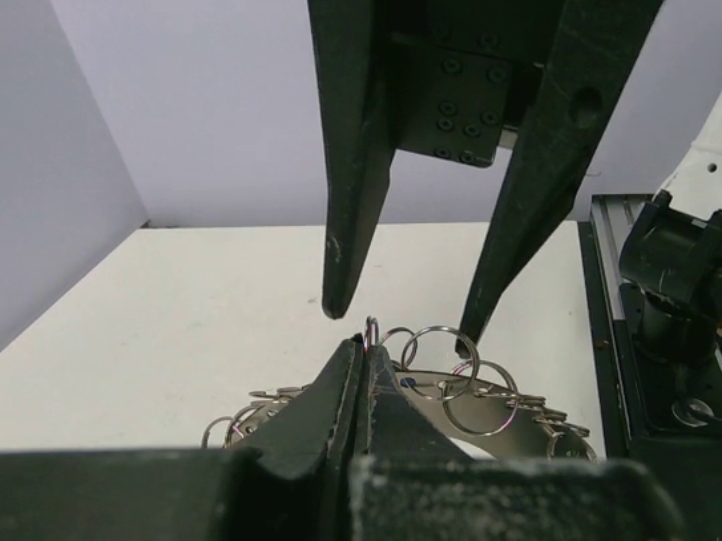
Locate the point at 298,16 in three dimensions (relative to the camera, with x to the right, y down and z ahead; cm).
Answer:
(-8.0, -32.8, 69.1)

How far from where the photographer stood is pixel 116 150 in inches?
34.74

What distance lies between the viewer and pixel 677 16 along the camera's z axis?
57.9 cm

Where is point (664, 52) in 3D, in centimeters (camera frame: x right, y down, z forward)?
(35.3, -25.4, 60.1)

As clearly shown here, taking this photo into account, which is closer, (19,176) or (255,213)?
(19,176)

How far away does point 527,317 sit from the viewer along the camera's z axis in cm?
55.4

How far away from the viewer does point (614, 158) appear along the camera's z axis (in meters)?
0.68

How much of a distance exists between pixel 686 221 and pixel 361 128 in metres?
0.34

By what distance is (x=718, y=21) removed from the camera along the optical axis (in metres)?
0.57

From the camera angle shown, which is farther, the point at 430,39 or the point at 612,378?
the point at 612,378

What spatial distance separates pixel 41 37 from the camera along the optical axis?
75.0 centimetres

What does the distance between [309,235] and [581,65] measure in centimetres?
66.2

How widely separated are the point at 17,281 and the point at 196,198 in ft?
0.98

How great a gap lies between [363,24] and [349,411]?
0.10 metres

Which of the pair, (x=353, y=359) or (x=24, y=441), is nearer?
(x=353, y=359)

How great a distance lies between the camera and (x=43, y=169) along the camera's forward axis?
0.74 meters

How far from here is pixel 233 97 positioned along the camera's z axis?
2.564 feet
